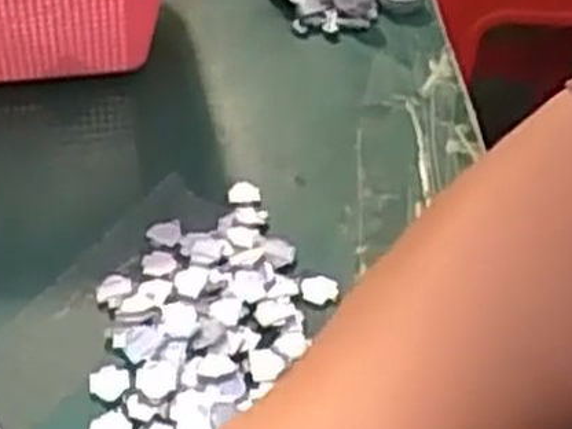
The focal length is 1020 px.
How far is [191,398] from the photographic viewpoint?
357mm

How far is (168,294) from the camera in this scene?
39.5cm

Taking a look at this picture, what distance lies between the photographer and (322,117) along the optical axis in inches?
20.10

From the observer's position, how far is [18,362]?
1.214 ft

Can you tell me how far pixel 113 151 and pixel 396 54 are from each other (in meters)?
0.173

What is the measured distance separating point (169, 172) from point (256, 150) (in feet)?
0.148

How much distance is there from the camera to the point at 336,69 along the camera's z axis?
0.540 m

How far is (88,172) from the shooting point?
0.457 meters

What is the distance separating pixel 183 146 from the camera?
475mm

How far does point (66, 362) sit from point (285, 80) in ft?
0.725

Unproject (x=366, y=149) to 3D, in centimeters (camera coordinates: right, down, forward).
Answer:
(3.7, -3.1, 48.3)

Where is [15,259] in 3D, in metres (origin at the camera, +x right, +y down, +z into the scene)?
(-0.111, 0.018, 0.412)

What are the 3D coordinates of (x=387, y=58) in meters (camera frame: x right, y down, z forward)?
(0.053, -0.084, 0.547)

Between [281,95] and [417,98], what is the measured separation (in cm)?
6.8

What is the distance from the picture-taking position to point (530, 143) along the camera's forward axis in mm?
339

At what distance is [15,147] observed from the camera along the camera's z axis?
47.1cm
